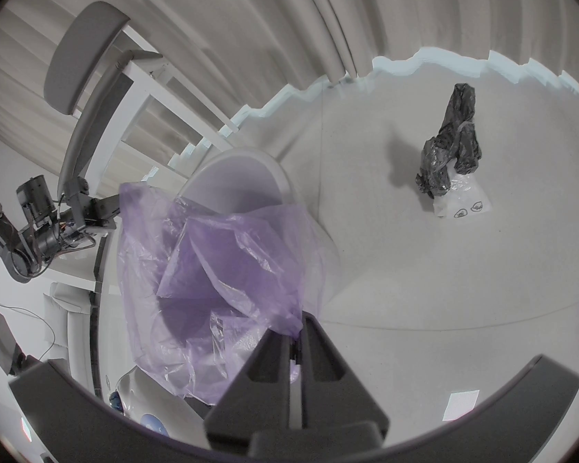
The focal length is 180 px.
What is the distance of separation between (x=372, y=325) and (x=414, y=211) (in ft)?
0.72

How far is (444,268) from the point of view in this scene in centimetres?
23.6

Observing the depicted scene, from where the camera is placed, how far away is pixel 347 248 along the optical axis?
1.096 feet

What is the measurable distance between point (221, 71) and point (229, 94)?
0.18 m

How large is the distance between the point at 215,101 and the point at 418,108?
754mm

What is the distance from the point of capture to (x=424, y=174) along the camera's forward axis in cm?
22.2

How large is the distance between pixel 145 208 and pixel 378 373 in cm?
43.3

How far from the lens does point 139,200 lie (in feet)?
0.63

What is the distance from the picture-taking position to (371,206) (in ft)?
1.09

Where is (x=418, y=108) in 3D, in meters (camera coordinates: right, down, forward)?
(0.324, -0.302, 0.324)

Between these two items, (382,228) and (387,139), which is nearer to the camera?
(382,228)

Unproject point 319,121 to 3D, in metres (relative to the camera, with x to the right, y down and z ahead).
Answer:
(0.089, -0.327, 0.472)

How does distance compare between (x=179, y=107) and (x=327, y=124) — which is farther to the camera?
(x=327, y=124)

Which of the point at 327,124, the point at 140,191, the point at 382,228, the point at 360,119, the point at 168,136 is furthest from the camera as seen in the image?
the point at 168,136

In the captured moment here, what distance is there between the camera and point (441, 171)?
0.20 m

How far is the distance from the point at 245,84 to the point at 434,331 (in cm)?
84.4

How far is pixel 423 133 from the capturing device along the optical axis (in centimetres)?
30.7

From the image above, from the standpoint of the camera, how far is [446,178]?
0.20m

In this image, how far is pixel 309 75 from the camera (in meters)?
0.48

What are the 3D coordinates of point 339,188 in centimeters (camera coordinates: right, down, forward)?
(11.0, -9.5, 37.9)

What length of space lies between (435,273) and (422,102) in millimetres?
421

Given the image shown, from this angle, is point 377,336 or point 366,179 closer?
point 377,336

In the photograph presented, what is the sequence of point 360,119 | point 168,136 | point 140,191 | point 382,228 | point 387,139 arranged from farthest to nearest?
point 168,136
point 360,119
point 387,139
point 382,228
point 140,191
